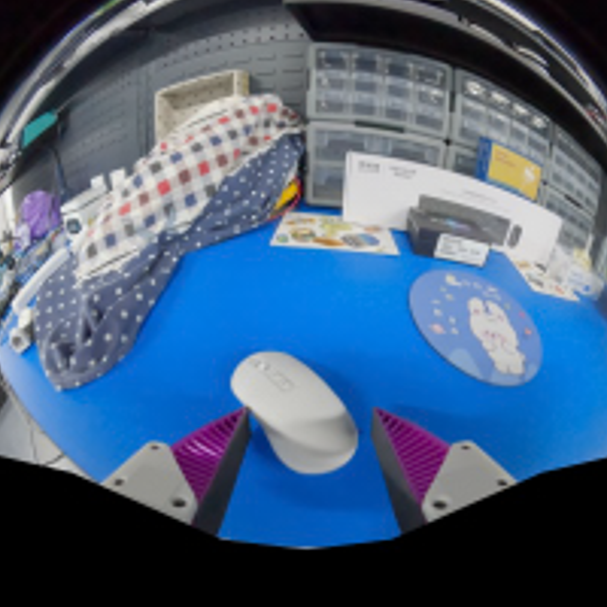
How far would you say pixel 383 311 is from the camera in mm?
303

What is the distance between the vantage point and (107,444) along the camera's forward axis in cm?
15.9

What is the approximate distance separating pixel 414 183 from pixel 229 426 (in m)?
0.471

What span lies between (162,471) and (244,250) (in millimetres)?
367

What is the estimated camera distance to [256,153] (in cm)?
41.0

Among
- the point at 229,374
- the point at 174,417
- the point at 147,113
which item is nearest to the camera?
the point at 174,417

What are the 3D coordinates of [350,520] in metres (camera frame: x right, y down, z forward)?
(0.032, 0.150, 0.134)

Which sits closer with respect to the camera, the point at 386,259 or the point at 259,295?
the point at 259,295

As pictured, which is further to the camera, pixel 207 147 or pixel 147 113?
pixel 147 113

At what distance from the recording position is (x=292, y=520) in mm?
135

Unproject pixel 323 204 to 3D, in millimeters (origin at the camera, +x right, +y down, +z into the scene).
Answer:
(44, -221, 567)

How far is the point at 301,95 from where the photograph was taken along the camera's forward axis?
0.510 meters

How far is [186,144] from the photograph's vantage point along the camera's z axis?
33.7 centimetres

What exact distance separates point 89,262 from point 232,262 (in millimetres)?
229

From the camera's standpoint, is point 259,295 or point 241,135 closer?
point 259,295

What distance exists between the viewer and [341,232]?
0.459m

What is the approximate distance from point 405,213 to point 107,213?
20.41 inches

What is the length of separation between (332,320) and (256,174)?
0.984 feet

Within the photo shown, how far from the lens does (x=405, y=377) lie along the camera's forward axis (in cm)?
23.1

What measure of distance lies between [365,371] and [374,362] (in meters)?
0.015

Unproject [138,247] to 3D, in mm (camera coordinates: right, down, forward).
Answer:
(-251, -86, 340)

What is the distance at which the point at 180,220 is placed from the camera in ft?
1.194

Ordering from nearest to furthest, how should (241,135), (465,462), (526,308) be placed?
(465,462)
(526,308)
(241,135)
